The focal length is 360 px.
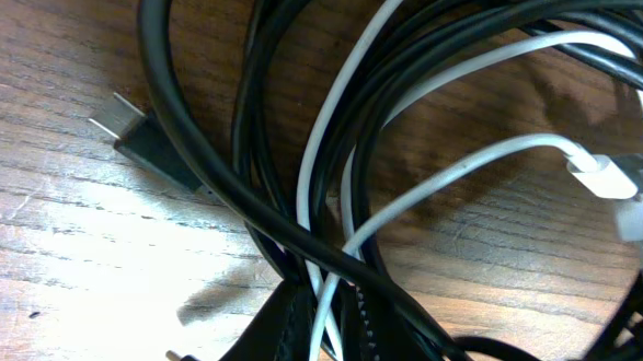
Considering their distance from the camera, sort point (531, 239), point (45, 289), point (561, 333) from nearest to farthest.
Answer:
point (45, 289) → point (531, 239) → point (561, 333)

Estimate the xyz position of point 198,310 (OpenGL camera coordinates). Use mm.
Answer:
(-38, -40, -111)

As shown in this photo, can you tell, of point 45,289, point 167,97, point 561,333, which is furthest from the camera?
point 561,333

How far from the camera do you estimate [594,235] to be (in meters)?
0.141

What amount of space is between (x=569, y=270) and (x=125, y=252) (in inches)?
6.52

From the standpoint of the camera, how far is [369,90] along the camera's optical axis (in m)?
0.086

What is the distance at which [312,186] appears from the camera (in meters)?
0.093

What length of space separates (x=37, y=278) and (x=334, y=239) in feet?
0.264

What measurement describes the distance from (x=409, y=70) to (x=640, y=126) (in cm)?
9.8

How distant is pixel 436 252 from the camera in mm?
124

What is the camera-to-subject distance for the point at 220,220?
9.9 cm

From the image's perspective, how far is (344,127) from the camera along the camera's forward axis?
8.9 centimetres

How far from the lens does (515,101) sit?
105mm

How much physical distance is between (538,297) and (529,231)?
0.039m

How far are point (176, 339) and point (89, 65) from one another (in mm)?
84

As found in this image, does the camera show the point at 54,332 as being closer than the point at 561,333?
Yes

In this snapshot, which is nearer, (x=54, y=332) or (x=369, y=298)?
(x=369, y=298)

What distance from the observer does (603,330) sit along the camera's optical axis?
17.5 cm

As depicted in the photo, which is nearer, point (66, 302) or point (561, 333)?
point (66, 302)

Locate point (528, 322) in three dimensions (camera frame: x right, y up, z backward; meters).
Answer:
(0.092, -0.063, -0.156)

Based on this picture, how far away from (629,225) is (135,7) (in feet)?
0.524

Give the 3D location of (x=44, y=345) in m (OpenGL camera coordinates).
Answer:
(-0.080, -0.048, -0.103)

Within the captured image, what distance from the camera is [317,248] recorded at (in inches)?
3.06
